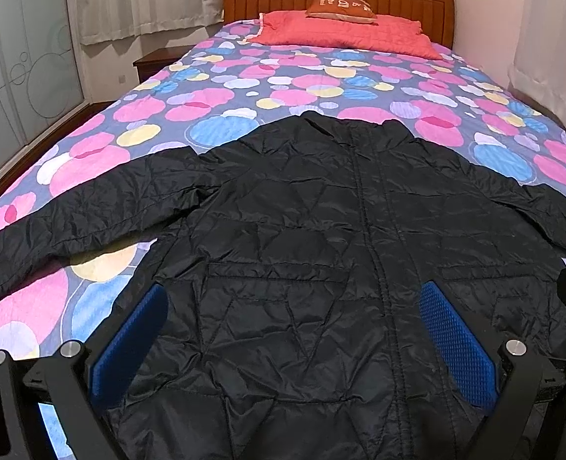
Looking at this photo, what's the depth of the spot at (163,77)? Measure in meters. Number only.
0.879
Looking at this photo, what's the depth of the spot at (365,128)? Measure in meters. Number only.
0.519
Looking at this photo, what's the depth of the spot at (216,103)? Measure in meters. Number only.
0.689
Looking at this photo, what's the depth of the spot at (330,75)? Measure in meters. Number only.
0.854
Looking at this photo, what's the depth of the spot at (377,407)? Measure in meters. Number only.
0.194
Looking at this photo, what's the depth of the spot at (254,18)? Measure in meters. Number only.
1.525
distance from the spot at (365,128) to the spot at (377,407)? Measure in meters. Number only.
0.463
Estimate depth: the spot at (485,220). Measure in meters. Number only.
0.357
